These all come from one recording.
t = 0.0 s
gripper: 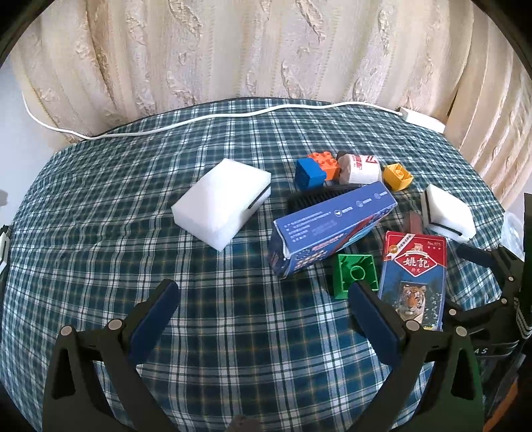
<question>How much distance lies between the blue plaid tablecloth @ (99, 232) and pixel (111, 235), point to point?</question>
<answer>~0.9 in</answer>
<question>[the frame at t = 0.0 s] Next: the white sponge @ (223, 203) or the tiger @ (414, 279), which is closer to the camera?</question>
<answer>the tiger</answer>
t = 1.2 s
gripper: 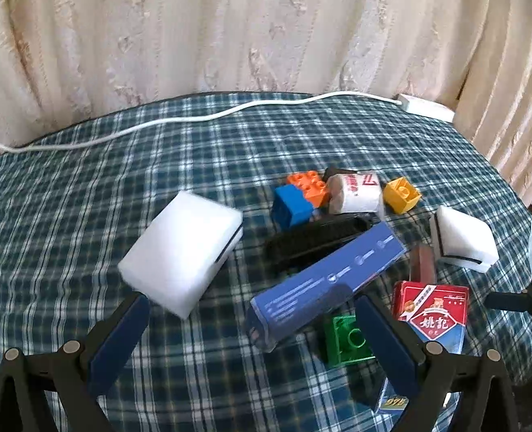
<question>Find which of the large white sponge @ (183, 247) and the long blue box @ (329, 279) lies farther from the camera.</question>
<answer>the large white sponge</answer>
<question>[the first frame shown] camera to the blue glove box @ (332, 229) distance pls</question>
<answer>~4.7 in</answer>
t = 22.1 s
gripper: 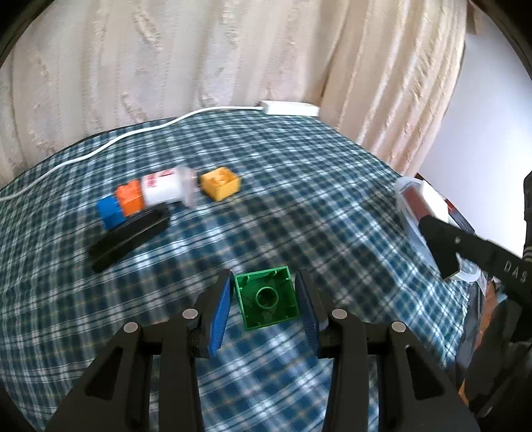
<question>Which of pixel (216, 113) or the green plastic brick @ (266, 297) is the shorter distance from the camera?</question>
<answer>the green plastic brick @ (266, 297)</answer>
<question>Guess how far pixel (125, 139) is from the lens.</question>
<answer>~12.0 in</answer>
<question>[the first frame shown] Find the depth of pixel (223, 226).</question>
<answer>~6.3 in</answer>
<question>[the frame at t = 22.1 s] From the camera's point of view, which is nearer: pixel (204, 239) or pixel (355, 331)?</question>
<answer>pixel (355, 331)</answer>
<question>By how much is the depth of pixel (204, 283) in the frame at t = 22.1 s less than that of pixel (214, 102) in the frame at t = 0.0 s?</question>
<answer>8.5 in</answer>
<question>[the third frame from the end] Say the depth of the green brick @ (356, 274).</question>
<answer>~5.7 in</answer>
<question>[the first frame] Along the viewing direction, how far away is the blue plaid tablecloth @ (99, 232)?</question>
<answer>~7.3 in</answer>
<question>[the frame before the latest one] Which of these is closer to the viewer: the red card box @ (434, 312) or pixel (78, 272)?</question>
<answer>the red card box @ (434, 312)</answer>
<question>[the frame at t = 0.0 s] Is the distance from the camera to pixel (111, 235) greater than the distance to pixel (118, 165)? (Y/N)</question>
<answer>N</answer>
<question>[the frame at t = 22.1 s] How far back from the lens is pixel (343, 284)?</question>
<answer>~7.0 in</answer>
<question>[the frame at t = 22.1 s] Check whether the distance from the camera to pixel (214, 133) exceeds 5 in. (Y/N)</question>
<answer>Y</answer>
